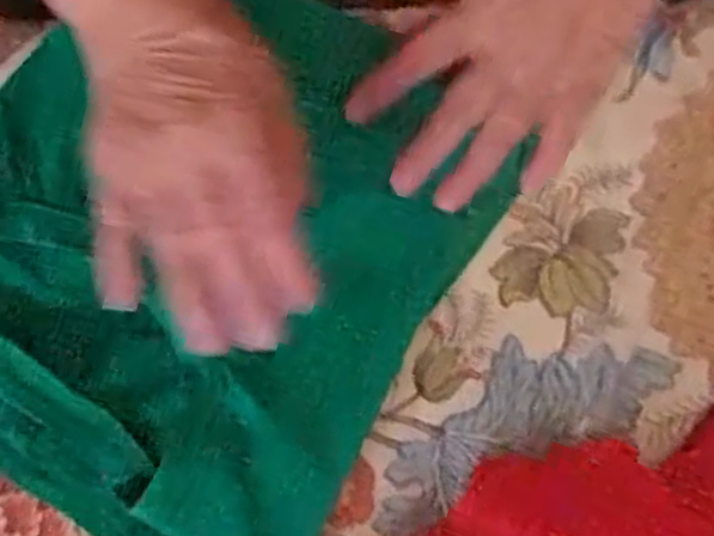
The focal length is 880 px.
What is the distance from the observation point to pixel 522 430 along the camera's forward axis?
0.450 m

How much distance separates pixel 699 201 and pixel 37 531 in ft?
1.219

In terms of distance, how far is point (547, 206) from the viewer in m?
0.479

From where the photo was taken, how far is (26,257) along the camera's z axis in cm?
40.8

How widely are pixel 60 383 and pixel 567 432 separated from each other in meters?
0.244

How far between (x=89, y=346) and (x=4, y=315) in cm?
4.3

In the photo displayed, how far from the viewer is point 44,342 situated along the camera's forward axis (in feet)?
1.326

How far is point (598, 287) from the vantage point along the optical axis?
471 millimetres

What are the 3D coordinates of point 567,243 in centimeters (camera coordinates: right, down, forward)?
(10.4, -1.3, 47.6)

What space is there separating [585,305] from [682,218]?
0.221 ft

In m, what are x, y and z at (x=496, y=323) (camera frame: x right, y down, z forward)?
(0.068, 0.028, 0.464)

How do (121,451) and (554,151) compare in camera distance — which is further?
(554,151)

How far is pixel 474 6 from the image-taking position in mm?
447

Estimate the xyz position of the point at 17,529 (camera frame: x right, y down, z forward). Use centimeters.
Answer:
(-16.2, 12.6, 40.3)

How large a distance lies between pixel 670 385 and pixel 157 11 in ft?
1.007

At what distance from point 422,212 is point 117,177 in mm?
157

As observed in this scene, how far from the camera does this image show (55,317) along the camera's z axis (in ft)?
1.340

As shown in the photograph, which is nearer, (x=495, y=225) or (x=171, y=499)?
(x=171, y=499)

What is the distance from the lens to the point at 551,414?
0.453 meters

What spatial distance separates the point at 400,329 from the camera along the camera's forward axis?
1.449ft

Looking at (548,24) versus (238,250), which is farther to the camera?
(548,24)
